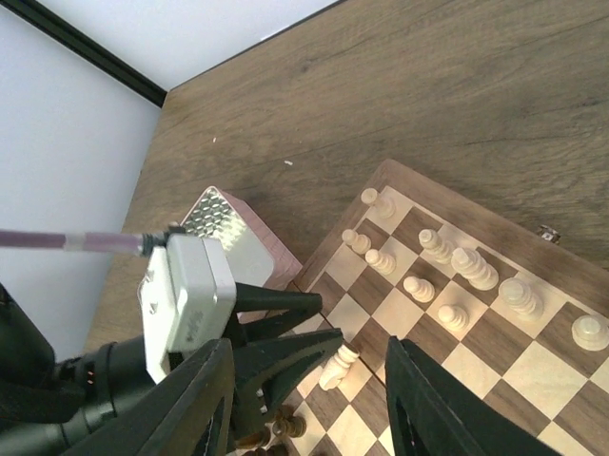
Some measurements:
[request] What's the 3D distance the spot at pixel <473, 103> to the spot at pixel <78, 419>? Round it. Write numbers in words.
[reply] thirty-six centimetres
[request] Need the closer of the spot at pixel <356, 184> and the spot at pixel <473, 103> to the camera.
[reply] the spot at pixel <473, 103>
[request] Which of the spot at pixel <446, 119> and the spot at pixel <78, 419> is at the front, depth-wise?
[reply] the spot at pixel <78, 419>
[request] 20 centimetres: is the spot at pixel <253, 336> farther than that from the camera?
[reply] yes
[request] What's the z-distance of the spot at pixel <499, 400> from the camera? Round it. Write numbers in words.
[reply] twenty-two centimetres
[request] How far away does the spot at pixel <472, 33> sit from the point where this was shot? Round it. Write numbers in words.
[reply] thirty-five centimetres
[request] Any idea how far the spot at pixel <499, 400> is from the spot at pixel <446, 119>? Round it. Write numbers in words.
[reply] twenty-three centimetres
